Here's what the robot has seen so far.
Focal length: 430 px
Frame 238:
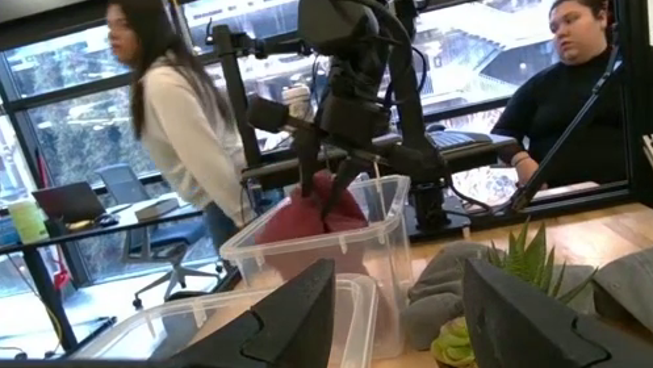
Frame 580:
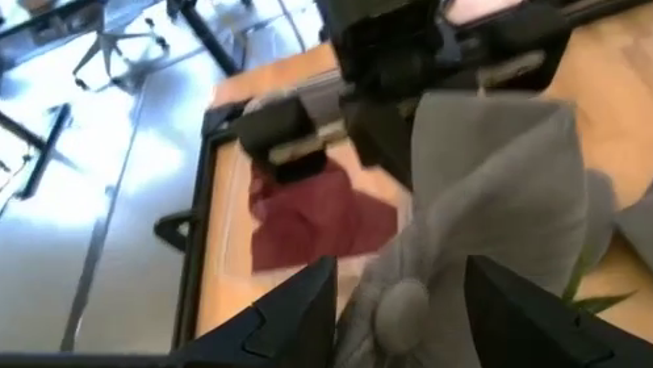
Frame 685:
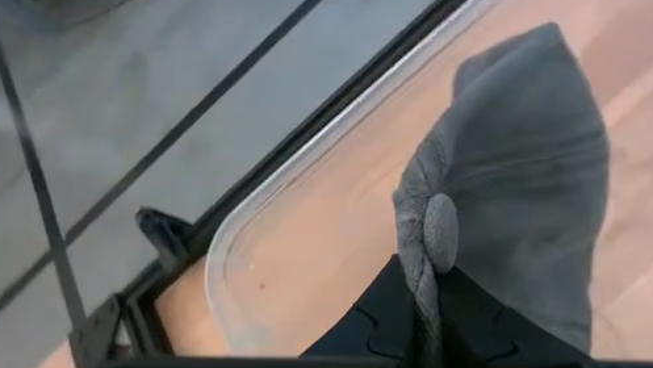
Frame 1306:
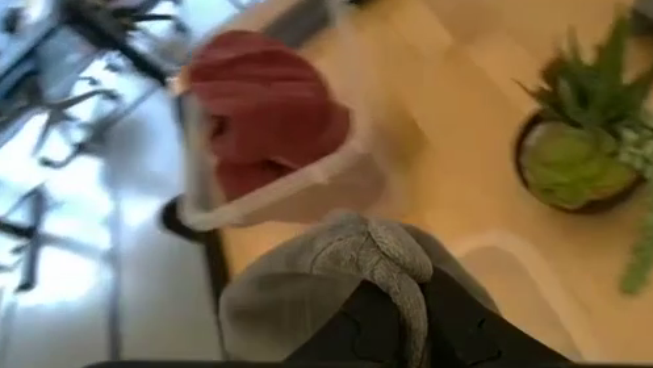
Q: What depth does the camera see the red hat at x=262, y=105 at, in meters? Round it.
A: 0.4
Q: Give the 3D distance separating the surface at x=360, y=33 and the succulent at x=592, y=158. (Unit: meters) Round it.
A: 0.4
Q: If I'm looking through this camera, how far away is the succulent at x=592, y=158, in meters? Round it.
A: 0.3
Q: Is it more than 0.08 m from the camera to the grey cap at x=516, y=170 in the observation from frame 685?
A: yes
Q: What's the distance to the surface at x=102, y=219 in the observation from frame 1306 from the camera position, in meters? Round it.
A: 2.4
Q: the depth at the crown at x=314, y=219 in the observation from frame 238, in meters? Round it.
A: 0.5
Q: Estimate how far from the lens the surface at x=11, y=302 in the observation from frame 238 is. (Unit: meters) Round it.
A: 3.9
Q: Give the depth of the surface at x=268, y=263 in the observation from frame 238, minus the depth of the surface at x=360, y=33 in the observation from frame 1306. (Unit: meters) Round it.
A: -0.2
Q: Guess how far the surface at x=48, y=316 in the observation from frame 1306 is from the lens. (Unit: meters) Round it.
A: 2.2
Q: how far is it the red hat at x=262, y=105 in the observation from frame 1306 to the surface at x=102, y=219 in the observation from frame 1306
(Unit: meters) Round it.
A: 2.3
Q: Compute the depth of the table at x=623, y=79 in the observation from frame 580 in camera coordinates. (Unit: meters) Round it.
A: 0.5
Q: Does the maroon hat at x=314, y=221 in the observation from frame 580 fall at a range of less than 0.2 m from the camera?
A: no
